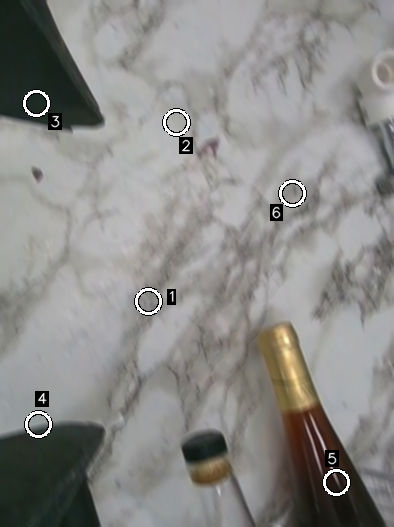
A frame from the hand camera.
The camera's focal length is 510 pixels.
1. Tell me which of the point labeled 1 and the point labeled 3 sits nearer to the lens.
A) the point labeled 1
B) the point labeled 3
B)
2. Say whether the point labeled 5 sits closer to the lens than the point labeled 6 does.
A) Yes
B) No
A)
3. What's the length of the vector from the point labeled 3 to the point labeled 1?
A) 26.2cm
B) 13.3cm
A)
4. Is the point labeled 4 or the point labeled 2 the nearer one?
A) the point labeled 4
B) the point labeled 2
A)
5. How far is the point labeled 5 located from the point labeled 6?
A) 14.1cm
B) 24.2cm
B)
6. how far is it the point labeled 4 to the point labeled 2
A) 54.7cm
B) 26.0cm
B)
